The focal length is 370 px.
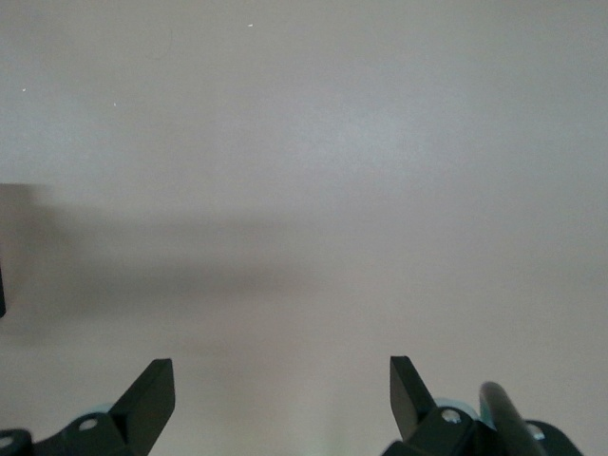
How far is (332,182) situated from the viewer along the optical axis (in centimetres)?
58.7

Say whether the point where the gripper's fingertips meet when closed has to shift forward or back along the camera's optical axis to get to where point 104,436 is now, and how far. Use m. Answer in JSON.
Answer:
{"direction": "back", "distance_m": 0.065}

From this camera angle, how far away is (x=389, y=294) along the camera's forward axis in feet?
2.024

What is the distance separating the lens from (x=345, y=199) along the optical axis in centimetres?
59.1

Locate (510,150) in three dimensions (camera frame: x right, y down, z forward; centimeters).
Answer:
(32.6, -12.6, 58.2)

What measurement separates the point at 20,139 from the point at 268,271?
440 mm

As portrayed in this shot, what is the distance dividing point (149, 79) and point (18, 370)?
0.541 metres

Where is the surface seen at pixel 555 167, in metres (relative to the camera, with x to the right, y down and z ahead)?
(0.401, -0.100, 0.587)

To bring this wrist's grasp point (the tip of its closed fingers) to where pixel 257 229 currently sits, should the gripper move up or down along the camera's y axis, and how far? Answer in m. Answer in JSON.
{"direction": "up", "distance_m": 0.060}

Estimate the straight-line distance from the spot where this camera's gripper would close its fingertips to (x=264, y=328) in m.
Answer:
0.476

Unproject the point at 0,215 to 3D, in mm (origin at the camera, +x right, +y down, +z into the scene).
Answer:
(-492, -23, 586)

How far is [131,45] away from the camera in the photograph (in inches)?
21.67

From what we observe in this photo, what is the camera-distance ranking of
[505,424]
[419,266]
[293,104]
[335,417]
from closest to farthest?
[505,424]
[293,104]
[419,266]
[335,417]

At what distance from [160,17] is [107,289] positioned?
17.18 inches

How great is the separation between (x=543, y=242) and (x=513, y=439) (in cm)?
61.5

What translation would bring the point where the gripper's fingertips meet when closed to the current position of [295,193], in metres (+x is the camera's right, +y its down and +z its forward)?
(-0.006, -0.117, 0.425)

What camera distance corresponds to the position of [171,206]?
58.9 cm

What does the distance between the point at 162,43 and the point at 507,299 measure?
2.269 feet

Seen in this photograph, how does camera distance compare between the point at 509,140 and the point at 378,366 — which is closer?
the point at 509,140

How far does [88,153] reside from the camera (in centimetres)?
57.4

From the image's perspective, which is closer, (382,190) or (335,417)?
(382,190)

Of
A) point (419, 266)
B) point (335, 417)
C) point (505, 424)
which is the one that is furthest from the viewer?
point (335, 417)

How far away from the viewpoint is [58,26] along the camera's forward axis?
0.545 meters

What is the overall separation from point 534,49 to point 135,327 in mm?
780

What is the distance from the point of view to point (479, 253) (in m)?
0.608

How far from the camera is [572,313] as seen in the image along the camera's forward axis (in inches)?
24.65
